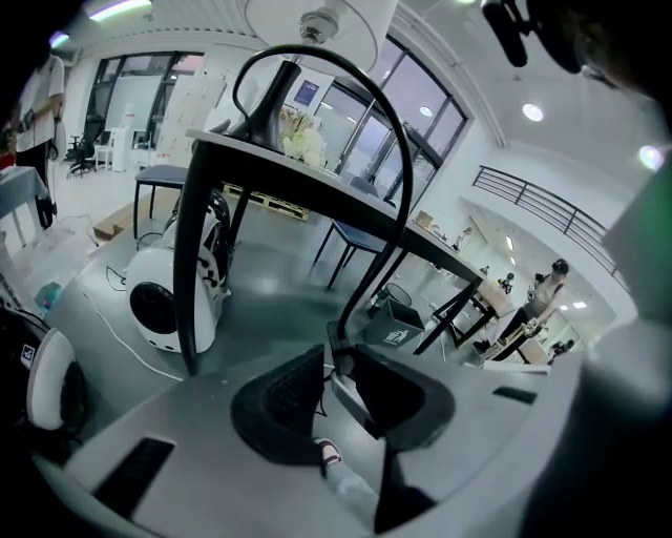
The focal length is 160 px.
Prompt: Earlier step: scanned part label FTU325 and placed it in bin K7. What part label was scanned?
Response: FTU325

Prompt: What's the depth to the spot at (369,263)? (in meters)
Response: 2.01 m

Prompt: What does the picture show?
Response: A wide, tilted view from above a black gripper in a bright indoor workspace, with a dark-legged table, chairs, white rounded machines and a few people in the background.

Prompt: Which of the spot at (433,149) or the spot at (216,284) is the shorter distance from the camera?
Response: the spot at (216,284)

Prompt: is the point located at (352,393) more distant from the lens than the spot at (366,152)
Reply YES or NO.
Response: NO

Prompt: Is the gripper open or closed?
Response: It looks partly open.

